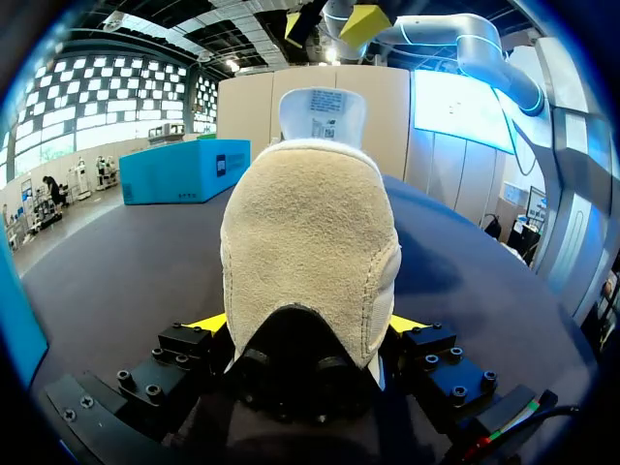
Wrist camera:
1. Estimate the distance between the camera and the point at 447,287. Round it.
about 0.18 m
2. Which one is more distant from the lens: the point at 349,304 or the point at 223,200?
the point at 223,200
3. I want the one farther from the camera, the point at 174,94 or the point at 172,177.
the point at 174,94
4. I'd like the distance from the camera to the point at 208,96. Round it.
about 4.47 m
